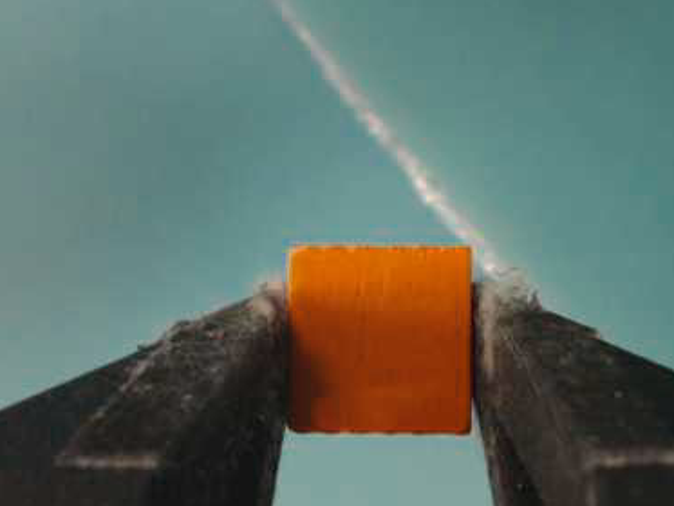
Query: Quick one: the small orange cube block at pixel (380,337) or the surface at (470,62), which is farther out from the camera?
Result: I'd go with the surface at (470,62).
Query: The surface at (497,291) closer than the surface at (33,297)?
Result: yes
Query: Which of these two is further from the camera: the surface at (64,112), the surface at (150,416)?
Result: The surface at (64,112) is the more distant one.
